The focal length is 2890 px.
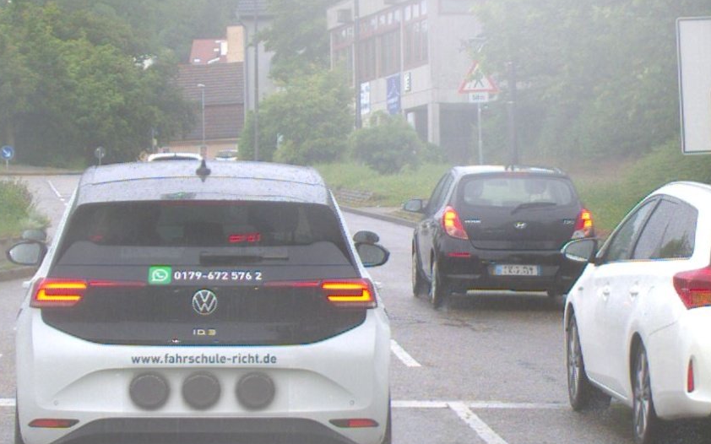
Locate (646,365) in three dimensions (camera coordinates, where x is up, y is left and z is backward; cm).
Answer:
(-80, -163, -1626)

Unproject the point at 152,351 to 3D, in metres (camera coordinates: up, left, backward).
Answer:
(-0.57, 0.89, -12.72)

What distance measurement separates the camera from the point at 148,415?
41.5 feet

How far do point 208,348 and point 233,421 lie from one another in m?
0.34

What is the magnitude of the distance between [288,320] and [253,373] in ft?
1.00

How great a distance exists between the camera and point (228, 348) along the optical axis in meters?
12.7

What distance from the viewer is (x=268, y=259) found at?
12740 mm

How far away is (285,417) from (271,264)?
0.67 meters

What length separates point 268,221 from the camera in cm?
1288

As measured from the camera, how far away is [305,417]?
12683mm

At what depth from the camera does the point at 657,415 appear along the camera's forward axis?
627 inches

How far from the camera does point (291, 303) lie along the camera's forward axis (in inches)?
500

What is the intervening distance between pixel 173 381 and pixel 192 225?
2.37 feet

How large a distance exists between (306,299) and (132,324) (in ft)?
2.57

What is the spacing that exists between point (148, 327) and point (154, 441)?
498mm

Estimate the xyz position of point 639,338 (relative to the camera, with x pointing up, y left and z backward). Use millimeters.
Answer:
(-646, -1597, -16315)

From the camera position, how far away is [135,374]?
41.5ft

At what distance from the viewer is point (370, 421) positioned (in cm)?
1275
